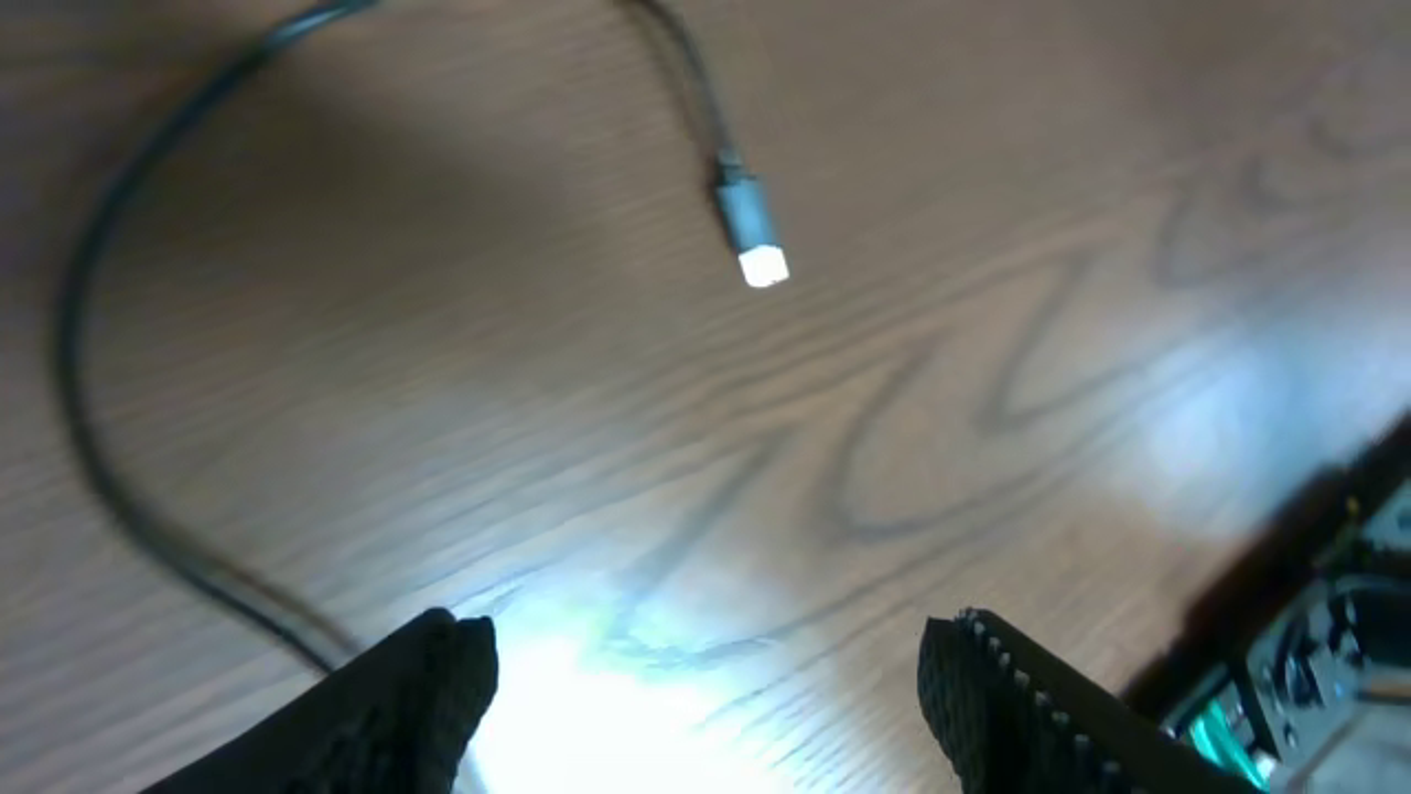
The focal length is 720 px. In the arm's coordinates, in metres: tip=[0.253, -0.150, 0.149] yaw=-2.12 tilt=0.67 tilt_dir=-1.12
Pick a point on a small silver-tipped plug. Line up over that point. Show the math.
Small silver-tipped plug: at (750, 232)
Spot straight below the gripper: (521, 536)
Gap right in the image ≈ 0.078 m
Gap up in the image ≈ 0.111 m
Image right, in the arm's axes = (cos(yaw), sin(yaw)) = (cos(-2.12), sin(-2.12)) = (-0.522, -0.853)
Image up, in the arm's axes = (-sin(yaw), cos(yaw)) = (0.853, -0.522)
Move = gap right × image right + gap up × image up = 0.078 × (-0.522, -0.853) + 0.111 × (0.853, -0.522) = (0.054, -0.124) m
Goal = tip + move = (0.253, -0.150) + (0.054, -0.124) = (0.307, -0.274) m
Distance to move = √(0.054² + (-0.124)²) = 0.135 m
Lined up already (within 0.02 m)? 0.135 ≥ 0.02, so no
